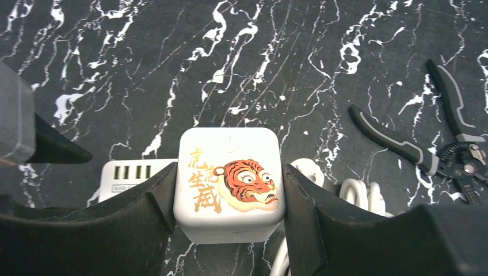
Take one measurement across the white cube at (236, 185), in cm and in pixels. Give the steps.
Real size ≈ 5.3 cm
Opposite edges: (176, 185), (282, 185)
Size in pixels = 282 - 176 = 106 px
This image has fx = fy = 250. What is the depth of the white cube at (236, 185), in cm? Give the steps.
Distance = focal length · real size / size in pixels = 250 · 5.3 / 106 = 12.5 cm
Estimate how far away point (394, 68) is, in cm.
29.1
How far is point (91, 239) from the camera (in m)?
0.06
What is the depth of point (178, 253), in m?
0.25
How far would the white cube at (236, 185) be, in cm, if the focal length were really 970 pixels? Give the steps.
Distance = focal length · real size / size in pixels = 970 · 5.3 / 106 = 48.5 cm
